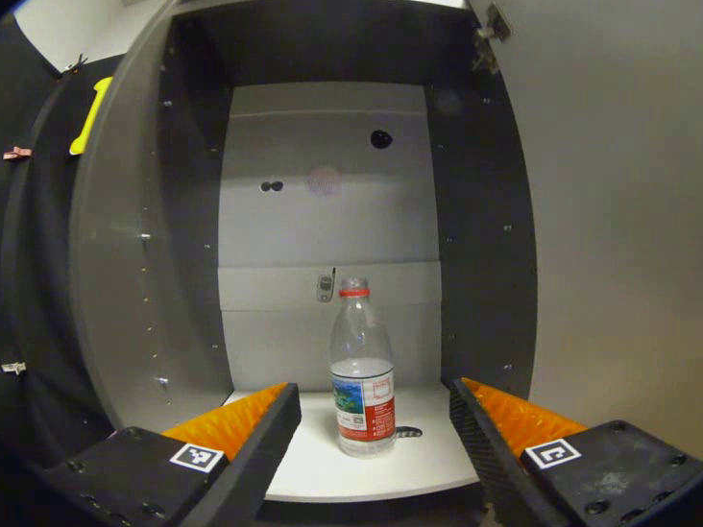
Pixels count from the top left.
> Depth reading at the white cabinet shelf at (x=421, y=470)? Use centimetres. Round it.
Roughly 24cm
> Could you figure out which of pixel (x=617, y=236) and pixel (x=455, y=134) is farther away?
Pixel (x=455, y=134)
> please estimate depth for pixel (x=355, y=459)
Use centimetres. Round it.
Roughly 28cm
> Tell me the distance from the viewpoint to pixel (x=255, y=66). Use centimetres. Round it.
Roughly 39cm
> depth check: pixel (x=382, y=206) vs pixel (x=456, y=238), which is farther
Pixel (x=382, y=206)
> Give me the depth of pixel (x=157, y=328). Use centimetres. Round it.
Roughly 26cm
